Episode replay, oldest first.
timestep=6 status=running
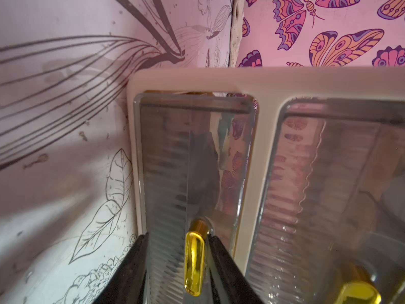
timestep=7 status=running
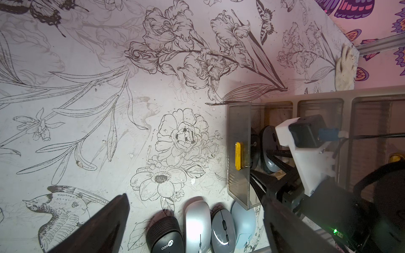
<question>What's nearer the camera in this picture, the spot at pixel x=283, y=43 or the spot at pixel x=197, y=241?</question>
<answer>spot at pixel x=197, y=241</answer>
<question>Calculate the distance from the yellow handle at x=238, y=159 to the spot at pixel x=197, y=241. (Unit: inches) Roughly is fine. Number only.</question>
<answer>6</answer>
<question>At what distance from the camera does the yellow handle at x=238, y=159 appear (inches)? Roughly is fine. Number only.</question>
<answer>11</answer>
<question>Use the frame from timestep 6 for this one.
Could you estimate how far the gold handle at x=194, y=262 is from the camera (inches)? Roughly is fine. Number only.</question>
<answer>4</answer>
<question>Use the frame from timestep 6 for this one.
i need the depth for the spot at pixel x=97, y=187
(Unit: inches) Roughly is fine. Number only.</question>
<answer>4</answer>
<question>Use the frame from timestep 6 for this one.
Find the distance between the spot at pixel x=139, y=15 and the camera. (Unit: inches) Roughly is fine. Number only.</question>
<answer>4</answer>
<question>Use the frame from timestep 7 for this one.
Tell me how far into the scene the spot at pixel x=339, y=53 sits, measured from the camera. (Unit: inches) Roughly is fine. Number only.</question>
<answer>21</answer>
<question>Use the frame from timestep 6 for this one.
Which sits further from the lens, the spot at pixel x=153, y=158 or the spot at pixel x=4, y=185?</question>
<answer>spot at pixel x=153, y=158</answer>
